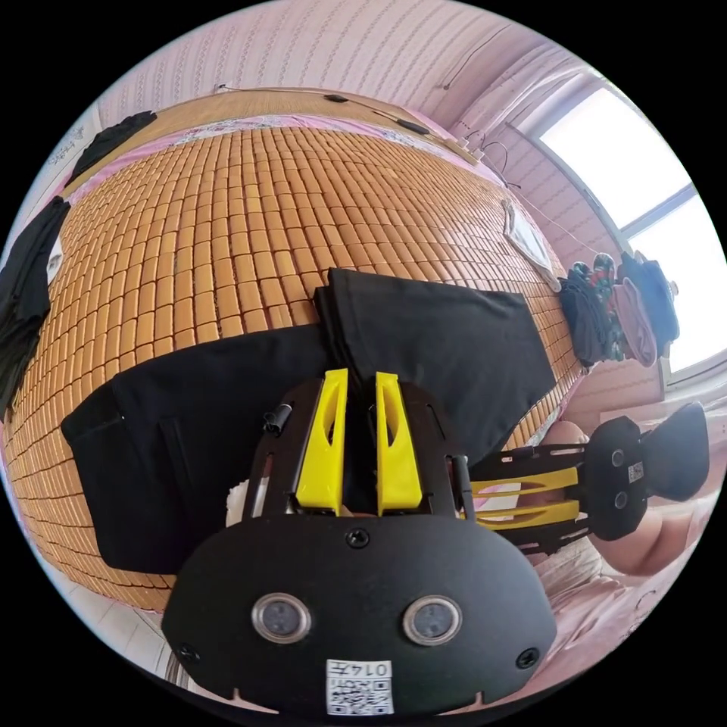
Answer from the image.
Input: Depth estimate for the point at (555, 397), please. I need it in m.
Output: about 0.355 m
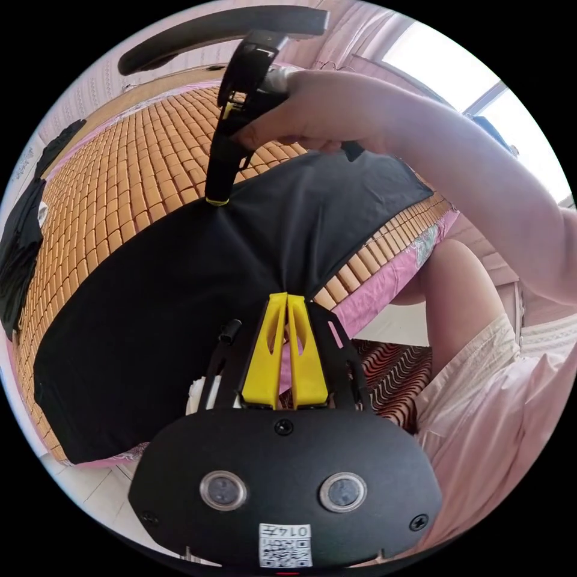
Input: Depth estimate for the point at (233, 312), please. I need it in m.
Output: about 0.170 m
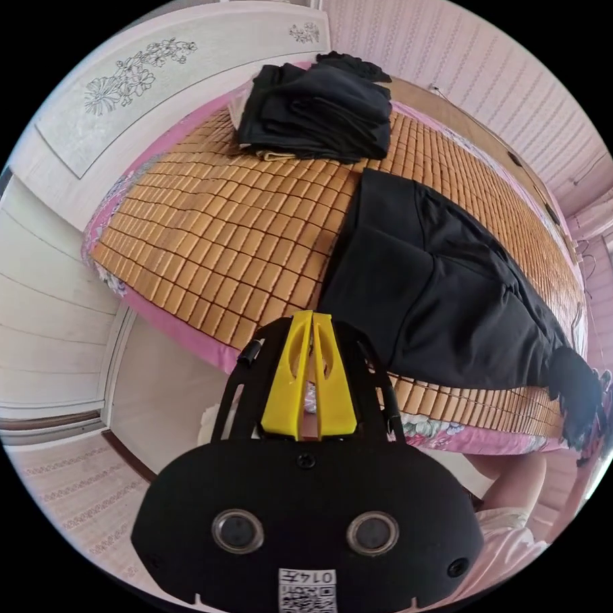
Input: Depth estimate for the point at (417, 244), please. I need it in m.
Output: about 0.265 m
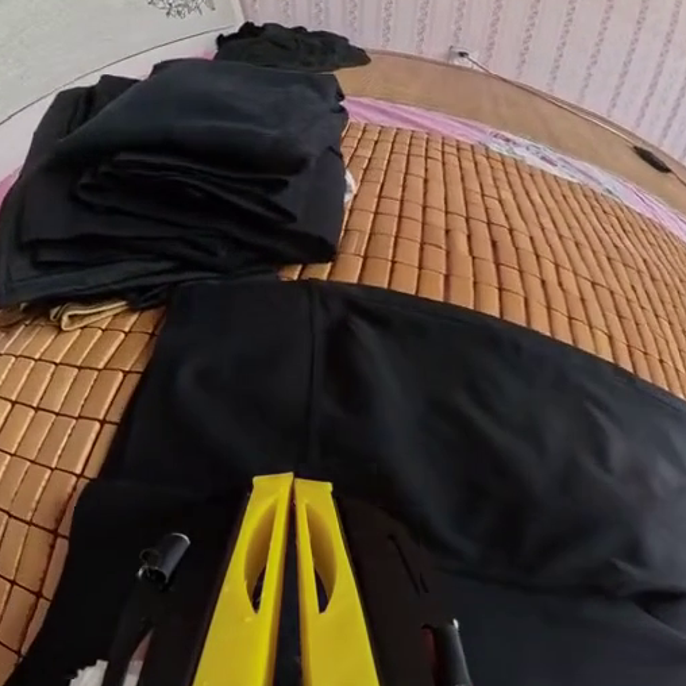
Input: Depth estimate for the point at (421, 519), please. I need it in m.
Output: about 0.193 m
